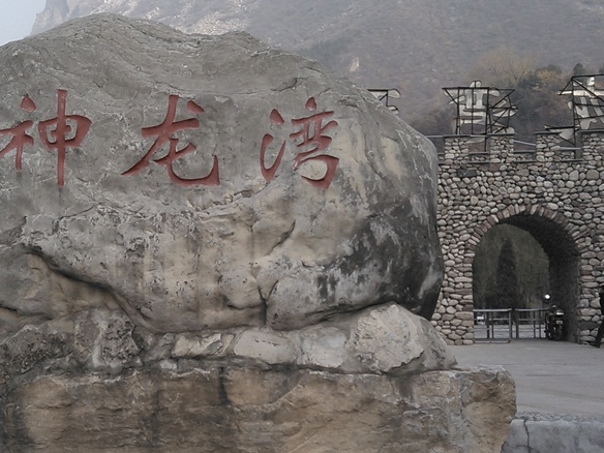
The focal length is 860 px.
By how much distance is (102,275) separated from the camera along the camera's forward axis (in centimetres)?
330

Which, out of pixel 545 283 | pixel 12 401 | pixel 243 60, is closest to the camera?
pixel 12 401

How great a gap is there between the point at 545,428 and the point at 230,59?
3.43 m

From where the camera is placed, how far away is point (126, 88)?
3.55 m

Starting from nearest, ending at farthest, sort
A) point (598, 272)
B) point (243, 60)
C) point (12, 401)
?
point (12, 401) < point (243, 60) < point (598, 272)

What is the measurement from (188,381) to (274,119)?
1105 mm

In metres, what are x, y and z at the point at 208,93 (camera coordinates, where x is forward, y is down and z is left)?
(3.53, -0.55, 0.39)

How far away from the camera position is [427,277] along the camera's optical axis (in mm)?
3655

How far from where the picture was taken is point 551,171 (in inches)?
766

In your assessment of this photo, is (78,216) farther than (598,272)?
No

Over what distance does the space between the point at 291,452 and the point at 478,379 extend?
2.59ft

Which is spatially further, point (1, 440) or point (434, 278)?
point (434, 278)

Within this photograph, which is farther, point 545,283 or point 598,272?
point 545,283

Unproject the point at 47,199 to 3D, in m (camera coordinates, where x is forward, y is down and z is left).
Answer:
(3.36, -0.11, 1.02)

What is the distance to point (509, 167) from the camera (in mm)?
19524

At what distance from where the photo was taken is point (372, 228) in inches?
135

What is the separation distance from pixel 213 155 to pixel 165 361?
0.85 m

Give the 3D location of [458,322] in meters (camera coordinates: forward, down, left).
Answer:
(19.06, 2.11, -3.41)

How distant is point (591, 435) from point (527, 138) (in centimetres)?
3663

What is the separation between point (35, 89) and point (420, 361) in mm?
1889

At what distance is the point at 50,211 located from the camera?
3.35 metres

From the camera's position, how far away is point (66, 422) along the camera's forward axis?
3.15 m

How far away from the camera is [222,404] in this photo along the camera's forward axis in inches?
125
